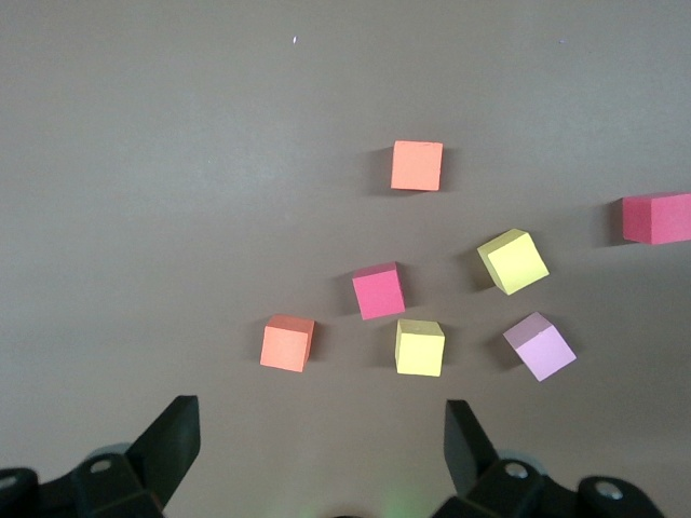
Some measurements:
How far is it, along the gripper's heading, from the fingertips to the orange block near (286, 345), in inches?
That'd be 17 inches.
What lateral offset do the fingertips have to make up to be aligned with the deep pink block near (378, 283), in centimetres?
It's 5 centimetres right.
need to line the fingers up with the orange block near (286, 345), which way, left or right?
Left, I think.
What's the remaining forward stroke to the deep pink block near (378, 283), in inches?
Roughly 16 inches ahead of the tips.
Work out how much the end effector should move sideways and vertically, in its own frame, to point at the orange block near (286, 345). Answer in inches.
You'd move 3 inches left and 4 inches down.
